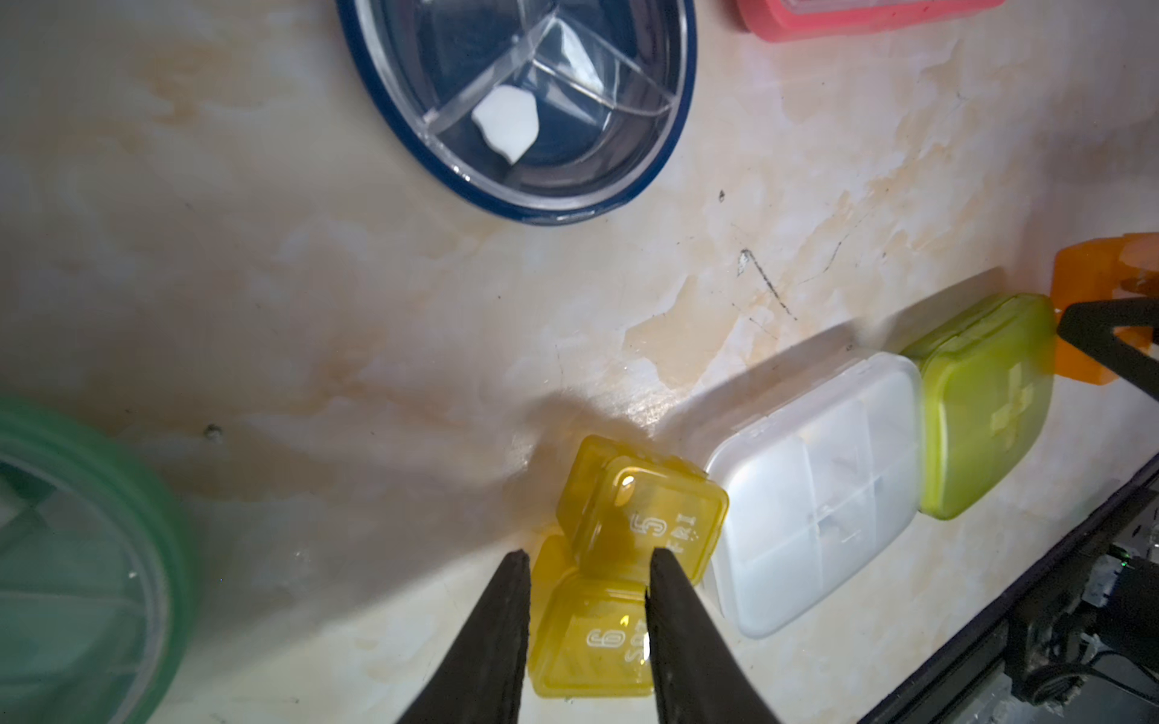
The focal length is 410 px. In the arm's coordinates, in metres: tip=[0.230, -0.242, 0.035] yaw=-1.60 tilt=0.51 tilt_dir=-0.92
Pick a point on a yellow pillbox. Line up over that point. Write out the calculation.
Yellow pillbox: pixel (590, 646)
Going straight down, the gripper lands at: (576, 572)
Offset right in the image ≈ 0.002 m
Offset up in the image ≈ -0.017 m
Image right, in the arm's axes = (cos(yaw), sin(yaw)) = (cos(-1.60), sin(-1.60)) = (-0.029, -1.000)
Image up, in the arm's axes = (-sin(yaw), cos(yaw)) = (1.000, -0.029)
Move = offset right * image right + offset up * image up = 0.002 * (-0.029, -1.000) + (-0.017) * (1.000, -0.029) = (-0.017, -0.002) m
Target = tip + move = (0.230, -0.242) + (-0.017, -0.002) = (0.213, -0.244) m
Distance to move = sqrt((-0.017)^2 + (-0.002)^2) = 0.017 m
Lined up before moving (within 0.02 m)? 0.017 < 0.02, so yes
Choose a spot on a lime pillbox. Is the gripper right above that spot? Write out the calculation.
Lime pillbox: pixel (985, 402)
Going straight down, the gripper lands at: (576, 572)
Offset right in the image ≈ 0.179 m
Offset up in the image ≈ 0.019 m
Image right, in the arm's axes = (cos(yaw), sin(yaw)) = (cos(-1.60), sin(-1.60)) = (-0.029, -1.000)
Image up, in the arm's axes = (-sin(yaw), cos(yaw)) = (1.000, -0.029)
Move = offset right * image right + offset up * image up = 0.179 * (-0.029, -1.000) + 0.019 * (1.000, -0.029) = (0.014, -0.180) m
Target = tip + move = (0.230, -0.242) + (0.014, -0.180) = (0.244, -0.422) m
Distance to move = sqrt(0.014^2 + (-0.180)^2) = 0.181 m
Lined up (within 0.02 m)? 0.181 >= 0.02, so no
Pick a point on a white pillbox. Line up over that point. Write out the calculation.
White pillbox: pixel (809, 496)
Going straight down, the gripper lands at: (576, 572)
Offset right in the image ≈ 0.082 m
Offset up in the image ≈ 0.001 m
Image right, in the arm's axes = (cos(yaw), sin(yaw)) = (cos(-1.60), sin(-1.60)) = (-0.029, -1.000)
Image up, in the arm's axes = (-sin(yaw), cos(yaw)) = (1.000, -0.029)
Move = offset right * image right + offset up * image up = 0.082 * (-0.029, -1.000) + 0.001 * (1.000, -0.029) = (-0.001, -0.082) m
Target = tip + move = (0.230, -0.242) + (-0.001, -0.082) = (0.229, -0.324) m
Distance to move = sqrt((-0.001)^2 + (-0.082)^2) = 0.082 m
Lined up before moving (within 0.02 m)? 0.082 >= 0.02, so no
